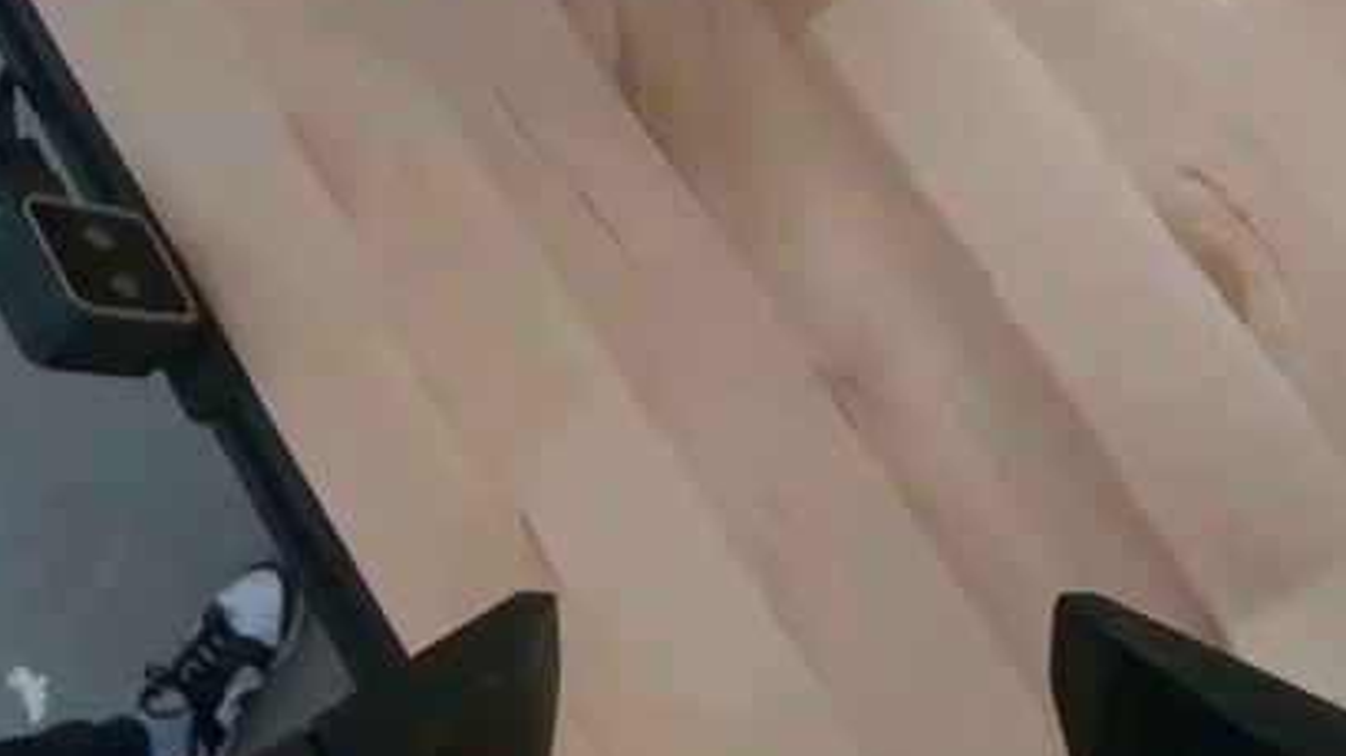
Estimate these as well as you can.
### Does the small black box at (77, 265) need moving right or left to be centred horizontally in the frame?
right

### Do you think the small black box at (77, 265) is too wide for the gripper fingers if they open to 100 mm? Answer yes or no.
no

